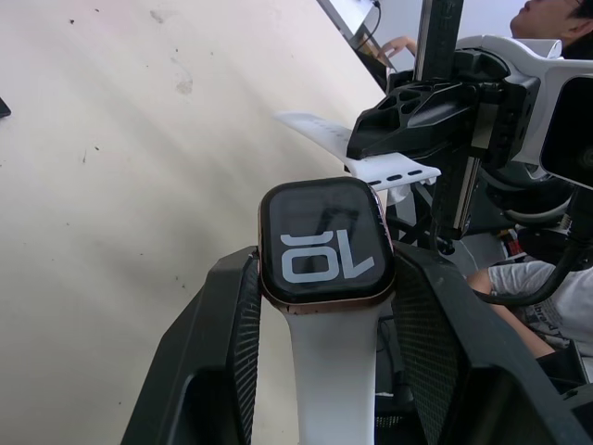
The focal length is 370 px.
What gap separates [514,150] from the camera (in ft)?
0.520

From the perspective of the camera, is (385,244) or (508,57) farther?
(508,57)

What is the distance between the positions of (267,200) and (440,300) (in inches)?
2.15

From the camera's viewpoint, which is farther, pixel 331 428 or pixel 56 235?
pixel 56 235

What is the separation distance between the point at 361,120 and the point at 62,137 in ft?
0.400

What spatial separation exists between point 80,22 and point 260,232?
0.164 metres

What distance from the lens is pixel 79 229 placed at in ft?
0.456

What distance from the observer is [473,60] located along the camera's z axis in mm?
150

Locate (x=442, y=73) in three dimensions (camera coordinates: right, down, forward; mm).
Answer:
(62, -62, 153)

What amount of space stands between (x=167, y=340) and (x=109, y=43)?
185 millimetres

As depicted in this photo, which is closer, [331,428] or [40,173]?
[331,428]

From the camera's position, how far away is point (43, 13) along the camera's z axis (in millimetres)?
167

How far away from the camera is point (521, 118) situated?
0.148m

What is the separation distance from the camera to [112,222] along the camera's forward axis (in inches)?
5.92

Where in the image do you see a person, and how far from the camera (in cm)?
(556,18), 89.8 cm

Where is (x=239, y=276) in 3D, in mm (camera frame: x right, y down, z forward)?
(-12, 12, 79)

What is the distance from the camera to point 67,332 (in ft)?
0.399

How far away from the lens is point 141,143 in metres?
0.179
